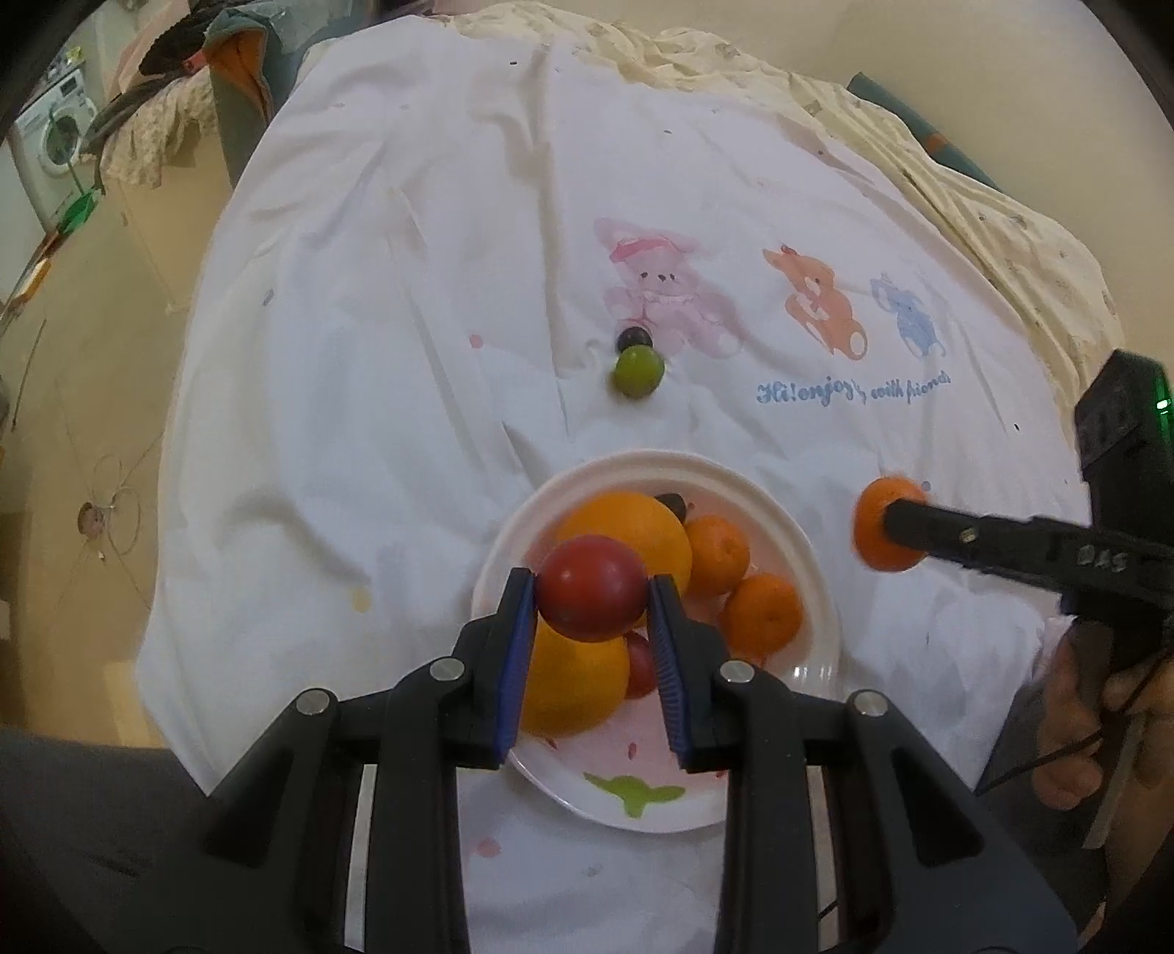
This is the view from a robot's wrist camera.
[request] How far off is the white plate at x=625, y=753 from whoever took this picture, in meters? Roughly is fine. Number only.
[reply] 0.19
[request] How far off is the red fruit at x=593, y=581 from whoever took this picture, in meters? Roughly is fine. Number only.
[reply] 0.11
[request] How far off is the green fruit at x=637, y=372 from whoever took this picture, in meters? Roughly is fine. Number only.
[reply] 0.27
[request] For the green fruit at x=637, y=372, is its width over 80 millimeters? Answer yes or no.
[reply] No
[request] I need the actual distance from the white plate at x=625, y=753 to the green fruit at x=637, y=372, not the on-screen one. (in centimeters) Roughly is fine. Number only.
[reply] 21
